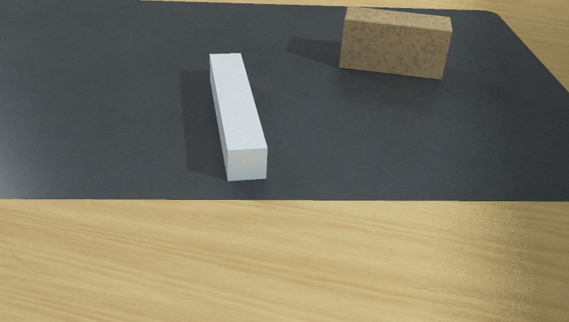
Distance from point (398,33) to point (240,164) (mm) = 180
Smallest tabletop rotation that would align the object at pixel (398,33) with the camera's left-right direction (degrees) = 9
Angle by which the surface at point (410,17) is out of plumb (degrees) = 90
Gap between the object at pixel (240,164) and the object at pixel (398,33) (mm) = 79
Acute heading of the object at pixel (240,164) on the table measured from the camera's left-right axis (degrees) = 80
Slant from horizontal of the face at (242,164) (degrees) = 90
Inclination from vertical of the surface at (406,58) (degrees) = 0
